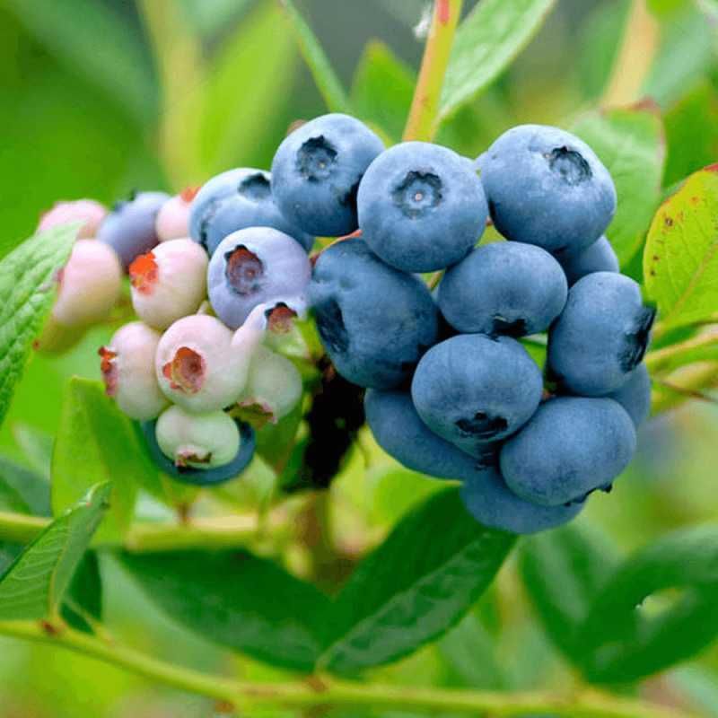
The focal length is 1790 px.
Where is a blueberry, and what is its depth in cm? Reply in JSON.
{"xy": [371, 316], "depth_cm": 18.7}
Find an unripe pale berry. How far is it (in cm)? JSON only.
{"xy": [133, 371], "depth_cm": 20.2}
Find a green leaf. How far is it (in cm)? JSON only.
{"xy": [236, 603], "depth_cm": 24.3}
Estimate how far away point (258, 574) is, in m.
0.244
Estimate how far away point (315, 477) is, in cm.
22.6
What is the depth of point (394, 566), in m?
0.235
